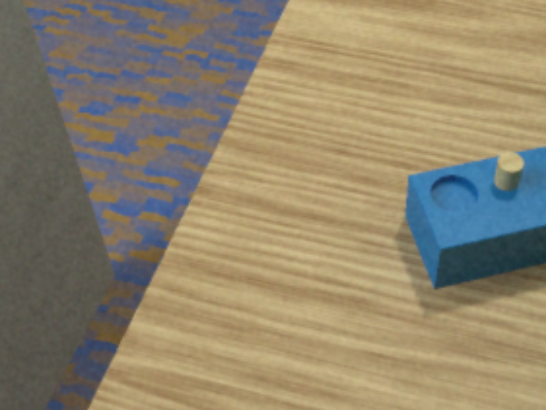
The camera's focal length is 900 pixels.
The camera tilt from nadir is 38 deg.
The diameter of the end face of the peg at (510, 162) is 1.2cm.
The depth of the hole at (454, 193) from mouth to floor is 0.5cm.
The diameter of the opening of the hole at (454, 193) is 2.3cm.
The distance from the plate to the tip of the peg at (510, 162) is 1.4cm.
